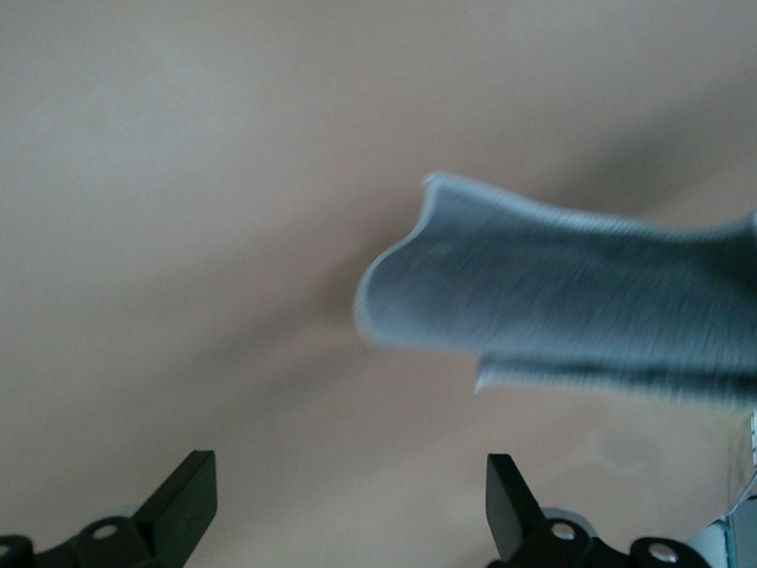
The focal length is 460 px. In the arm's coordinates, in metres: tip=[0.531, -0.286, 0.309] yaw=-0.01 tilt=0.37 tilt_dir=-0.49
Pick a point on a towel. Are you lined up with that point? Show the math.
Towel: at (569, 297)
Going straight down, the gripper lands at: (266, 277)
Error right in the picture ≈ 0.178 m
Error up in the picture ≈ 0.016 m (measured in the arm's xy plane; from this camera angle, the point appears below the landing spot)
Picture right, in the arm's axes = (cos(yaw), sin(yaw)) = (cos(-0.01), sin(-0.01)) = (1.000, -0.010)
Picture up, in the arm's axes = (-sin(yaw), cos(yaw)) = (0.010, 1.000)
Move = error right × picture right + error up × picture up = 0.178 × (1.000, -0.010) + 0.016 × (0.010, 1.000) = (0.178, 0.014) m
New position = tip + move = (0.531, -0.286) + (0.178, 0.014) = (0.709, -0.272) m
Length of the move = √(0.178² + 0.014²) = 0.179 m
Lined up (within 0.02 m)? 0.179 ≥ 0.02, so no
